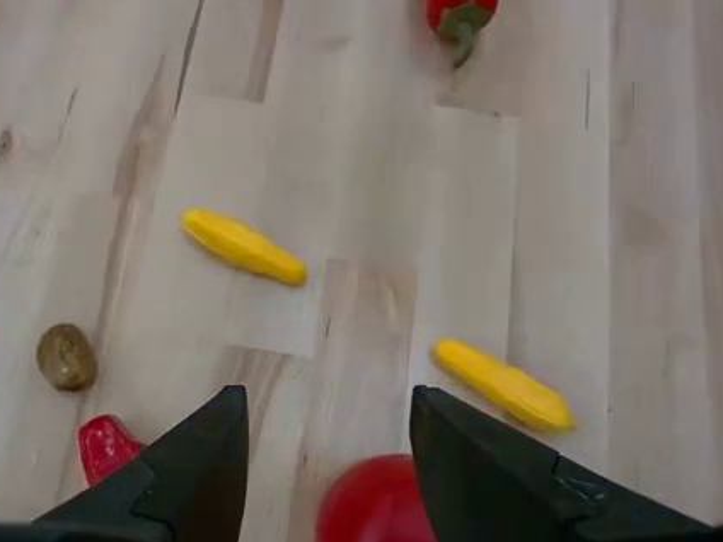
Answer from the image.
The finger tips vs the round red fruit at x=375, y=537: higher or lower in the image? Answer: higher
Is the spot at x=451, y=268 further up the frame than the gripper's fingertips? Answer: yes
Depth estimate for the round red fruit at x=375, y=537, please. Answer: 18.3 cm
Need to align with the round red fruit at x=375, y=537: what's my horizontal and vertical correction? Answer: 2.1 cm to the right / 7.7 cm down
